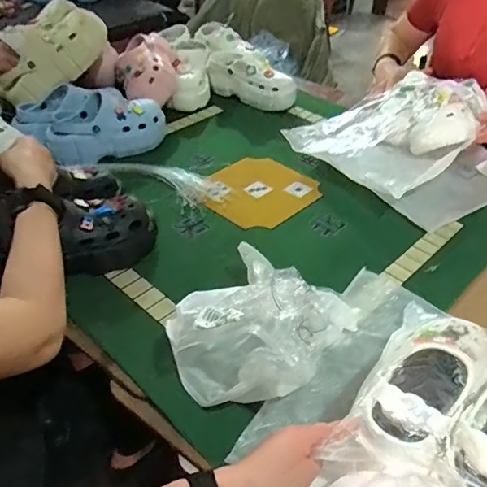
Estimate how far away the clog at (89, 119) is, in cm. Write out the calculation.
Opposite edges: (11, 124), (166, 124)
True span ≈ 33.1 cm
Apparent span = 166 - 11 = 155 px
Focal length ≈ 480 px
Depth = focal length × true span / apparent span = 480 × 33.1 / 155 = 102.5 cm
